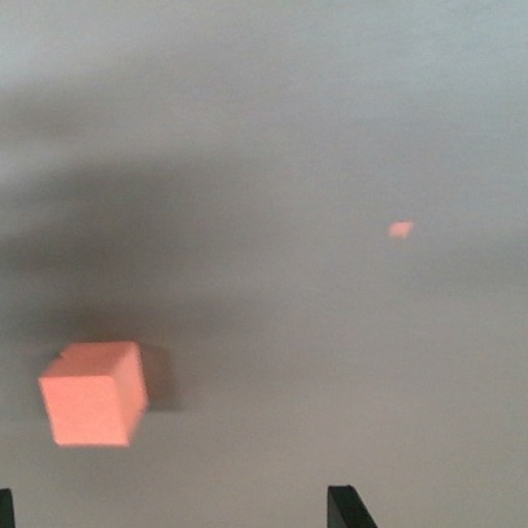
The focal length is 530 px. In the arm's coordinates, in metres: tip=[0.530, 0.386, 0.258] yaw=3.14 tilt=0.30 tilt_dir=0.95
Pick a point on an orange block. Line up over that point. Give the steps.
Orange block: at (95, 394)
Where the gripper would land: (249, 258)
Offset right in the picture ≈ -0.102 m
Offset up in the picture ≈ -0.081 m
Picture right, in the arm's axes = (cos(yaw), sin(yaw)) = (cos(3.14), sin(3.14)) = (-1.000, 0.002)
Picture up, in the arm's axes = (-sin(yaw), cos(yaw)) = (-0.002, -1.000)
Move = offset right × picture right + offset up × picture up = -0.102 × (-1.000, 0.002) + (-0.081) × (-0.002, -1.000) = (0.102, 0.081) m
Target = tip + move = (0.530, 0.386) + (0.102, 0.081) = (0.632, 0.467) m
Distance to move = √(0.102² + 0.081²) = 0.130 m
Lined up before the move (within 0.02 m)? 0.130 ≥ 0.02, so no
